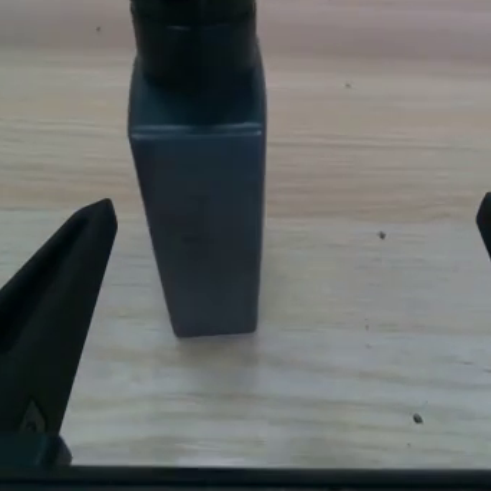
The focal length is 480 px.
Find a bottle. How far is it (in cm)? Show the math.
Pixel: (195, 190)
Opposite edges: (133, 156), (265, 153)
Size in pixels = √((265 − 133)² + (156 − 153)²) = 132 px
Real size ≈ 3.3 cm
Depth = focal length × real size / size in pixels = 480 × 3.3 / 132 = 12.0 cm
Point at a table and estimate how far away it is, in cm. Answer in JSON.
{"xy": [411, 332], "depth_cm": 20.4}
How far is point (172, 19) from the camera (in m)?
0.11
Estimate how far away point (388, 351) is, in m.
0.20
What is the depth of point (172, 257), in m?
0.15
